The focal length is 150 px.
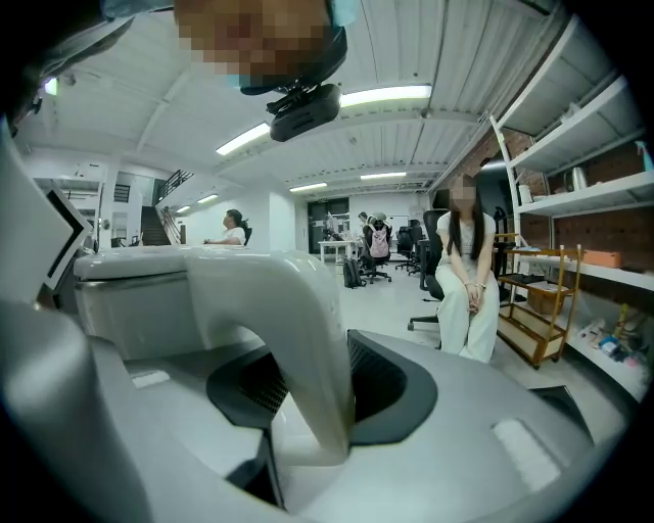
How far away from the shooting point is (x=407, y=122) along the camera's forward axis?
181.6cm

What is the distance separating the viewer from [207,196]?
445.6cm

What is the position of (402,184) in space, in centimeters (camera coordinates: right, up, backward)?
(244.0, 236.6, -442.1)

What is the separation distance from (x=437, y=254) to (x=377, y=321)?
2.503 ft

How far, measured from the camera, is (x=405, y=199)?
14.724 ft

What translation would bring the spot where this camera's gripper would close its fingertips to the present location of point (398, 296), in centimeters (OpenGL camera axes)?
(94.5, -44.9, -178.0)

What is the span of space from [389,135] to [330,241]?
2444mm

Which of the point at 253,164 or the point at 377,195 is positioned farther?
the point at 377,195

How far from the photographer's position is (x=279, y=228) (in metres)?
4.548

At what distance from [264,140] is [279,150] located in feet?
1.643

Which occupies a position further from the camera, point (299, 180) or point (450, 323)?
point (299, 180)

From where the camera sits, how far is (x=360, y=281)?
2.437m

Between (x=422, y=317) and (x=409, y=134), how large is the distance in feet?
10.710

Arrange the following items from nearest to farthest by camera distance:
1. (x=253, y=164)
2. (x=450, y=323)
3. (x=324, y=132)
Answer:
(x=450, y=323) < (x=324, y=132) < (x=253, y=164)

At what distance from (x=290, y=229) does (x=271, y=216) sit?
3.110ft

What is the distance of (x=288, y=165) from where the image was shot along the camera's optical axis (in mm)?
3754

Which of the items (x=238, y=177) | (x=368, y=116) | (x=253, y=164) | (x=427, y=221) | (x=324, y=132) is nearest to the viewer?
(x=427, y=221)

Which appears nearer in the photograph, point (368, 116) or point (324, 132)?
point (368, 116)

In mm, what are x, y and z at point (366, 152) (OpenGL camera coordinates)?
(948, 2472, -3177)

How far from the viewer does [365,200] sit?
4.753 m

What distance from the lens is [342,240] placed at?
2724 millimetres

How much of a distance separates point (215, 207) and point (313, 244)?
3.748 metres

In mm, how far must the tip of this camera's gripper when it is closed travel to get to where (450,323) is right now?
824

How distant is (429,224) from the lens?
1.173 metres

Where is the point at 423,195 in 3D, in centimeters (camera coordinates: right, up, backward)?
(315.0, 202.1, -434.4)

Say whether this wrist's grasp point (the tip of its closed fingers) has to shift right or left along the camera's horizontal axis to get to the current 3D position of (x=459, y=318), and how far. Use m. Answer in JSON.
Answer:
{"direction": "right", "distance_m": 0.637}

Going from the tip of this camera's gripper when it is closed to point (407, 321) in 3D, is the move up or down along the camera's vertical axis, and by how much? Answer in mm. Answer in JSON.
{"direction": "down", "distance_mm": 514}
